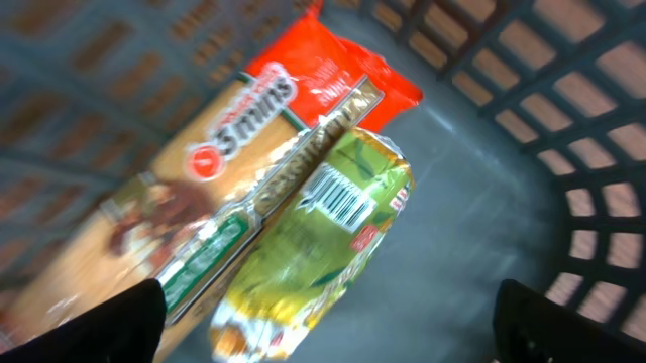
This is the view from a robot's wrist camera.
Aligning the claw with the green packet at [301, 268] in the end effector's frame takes 1.0 centimeters left and 3.4 centimeters down.
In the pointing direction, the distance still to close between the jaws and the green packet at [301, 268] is 5.2 centimeters.
